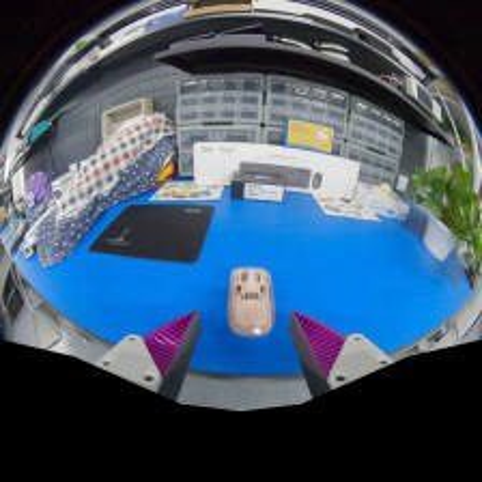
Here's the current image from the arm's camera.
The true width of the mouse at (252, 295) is 55 millimeters.
